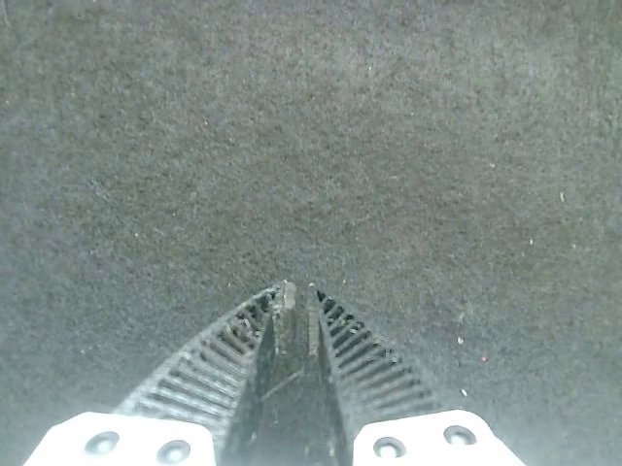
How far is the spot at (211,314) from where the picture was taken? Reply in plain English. Looks like 5.4 inches.
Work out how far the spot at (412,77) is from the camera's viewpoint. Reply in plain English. I'd say 5.9 inches.
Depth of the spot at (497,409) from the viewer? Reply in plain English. Depth: 5.3 inches.
